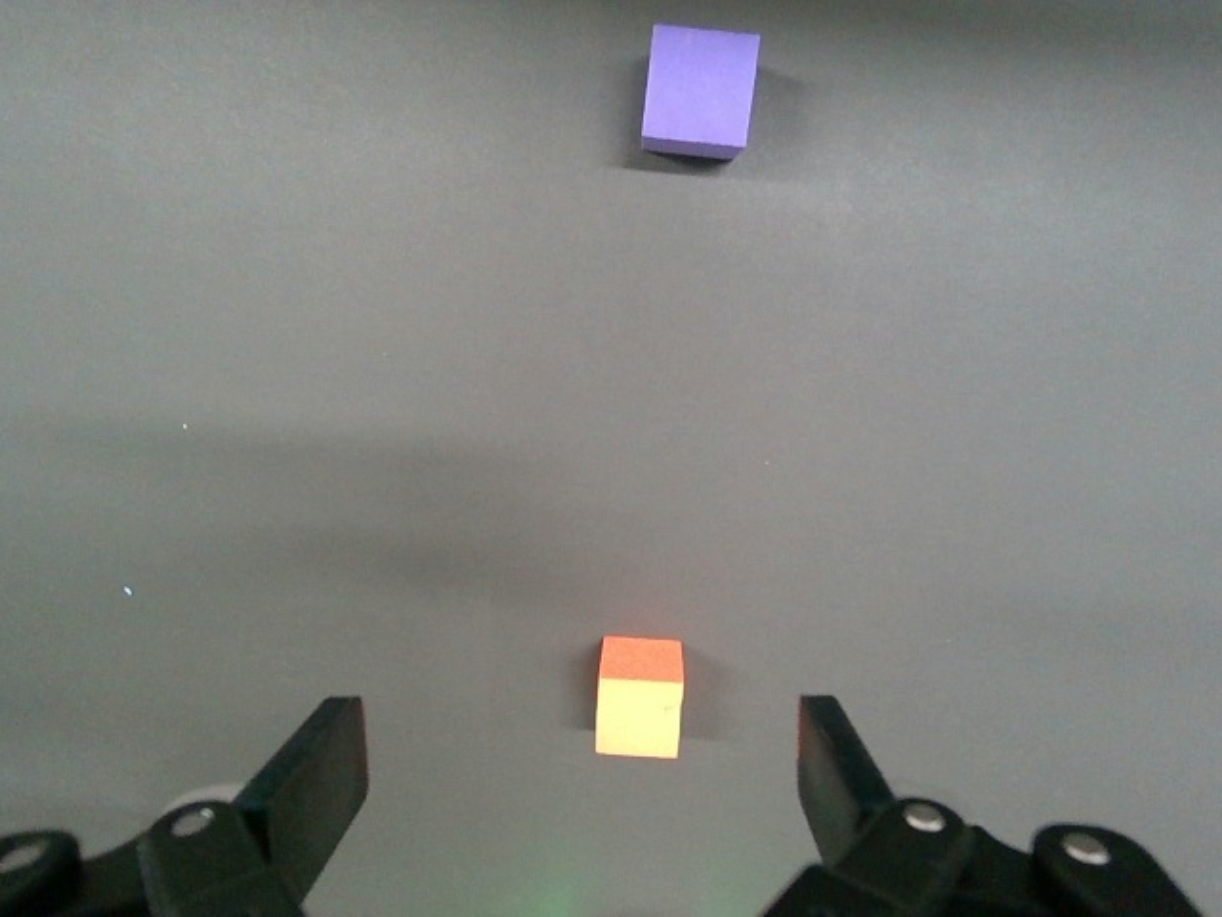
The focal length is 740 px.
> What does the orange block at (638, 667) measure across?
57 millimetres
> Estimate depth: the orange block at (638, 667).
530 millimetres
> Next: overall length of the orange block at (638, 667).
83 millimetres
